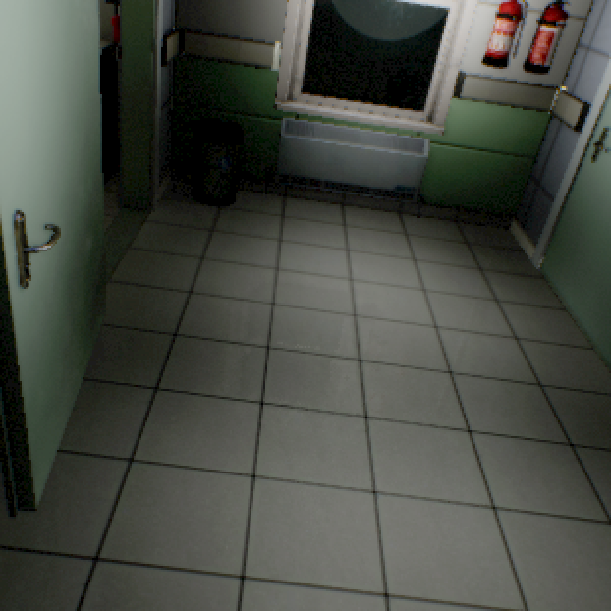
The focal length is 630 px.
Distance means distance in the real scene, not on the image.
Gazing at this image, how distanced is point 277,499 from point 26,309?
1173 mm

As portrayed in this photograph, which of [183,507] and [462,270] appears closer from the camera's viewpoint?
[183,507]

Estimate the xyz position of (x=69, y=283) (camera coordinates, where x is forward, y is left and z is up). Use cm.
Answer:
(244, 93, 7)

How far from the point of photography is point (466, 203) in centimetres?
562

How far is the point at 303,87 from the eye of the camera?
531 cm

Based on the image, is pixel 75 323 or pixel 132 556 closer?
pixel 132 556

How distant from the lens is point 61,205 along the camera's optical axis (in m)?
2.25

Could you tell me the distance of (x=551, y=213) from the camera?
4.91 meters

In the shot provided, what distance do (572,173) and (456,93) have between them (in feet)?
3.68

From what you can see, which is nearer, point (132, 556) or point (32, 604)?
point (32, 604)

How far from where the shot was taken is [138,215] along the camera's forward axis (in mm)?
4637

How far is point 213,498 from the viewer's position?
2.34 m

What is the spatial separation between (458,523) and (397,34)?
397 cm

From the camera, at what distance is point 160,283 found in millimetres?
3820

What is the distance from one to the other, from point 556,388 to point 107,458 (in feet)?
7.92

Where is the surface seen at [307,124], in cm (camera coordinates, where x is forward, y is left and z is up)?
(529, 0, 141)

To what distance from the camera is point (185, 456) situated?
99.3 inches

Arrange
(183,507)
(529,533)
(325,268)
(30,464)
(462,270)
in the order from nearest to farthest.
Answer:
(30,464), (183,507), (529,533), (325,268), (462,270)

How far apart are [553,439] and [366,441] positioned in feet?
3.14

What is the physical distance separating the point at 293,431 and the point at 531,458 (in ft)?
3.64

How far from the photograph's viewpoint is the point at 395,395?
3.16 meters

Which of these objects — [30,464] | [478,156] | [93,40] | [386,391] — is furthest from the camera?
[478,156]

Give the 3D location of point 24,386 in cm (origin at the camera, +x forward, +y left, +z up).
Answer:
(189, 88, -26)
